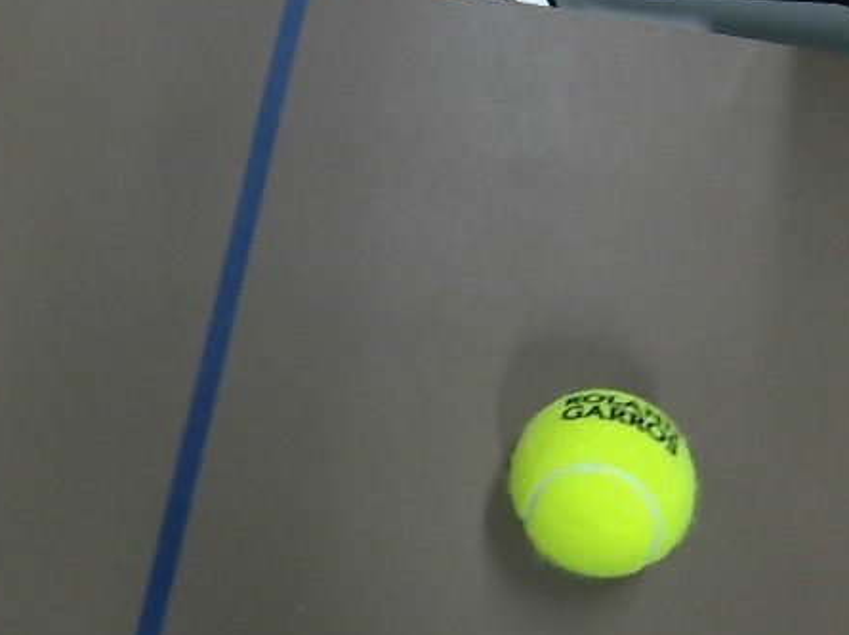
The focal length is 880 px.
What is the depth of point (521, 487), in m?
0.329
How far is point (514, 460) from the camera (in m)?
0.340
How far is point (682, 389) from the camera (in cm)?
37.8
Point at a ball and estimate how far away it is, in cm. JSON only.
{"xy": [601, 462], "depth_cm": 31.0}
